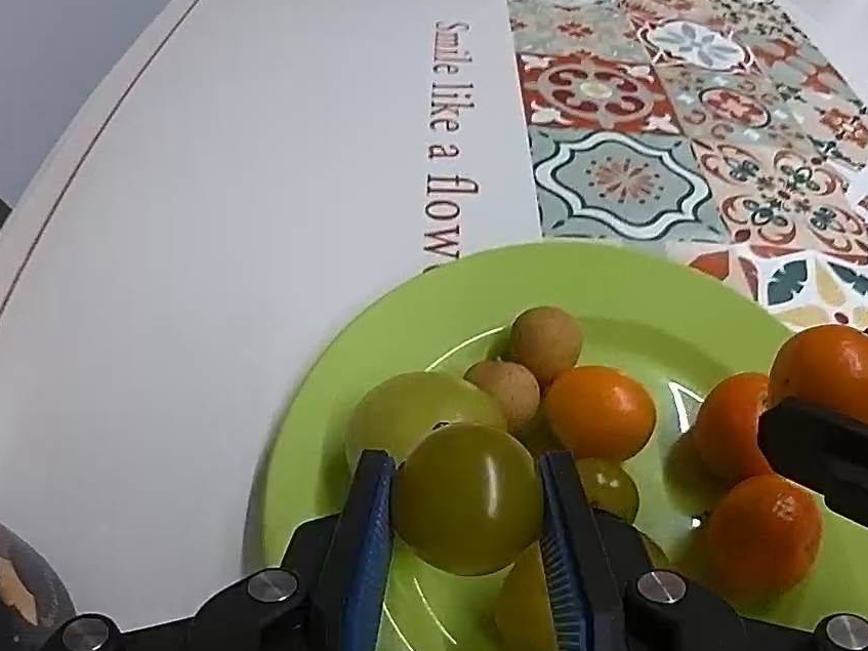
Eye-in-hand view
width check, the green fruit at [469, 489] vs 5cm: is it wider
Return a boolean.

false

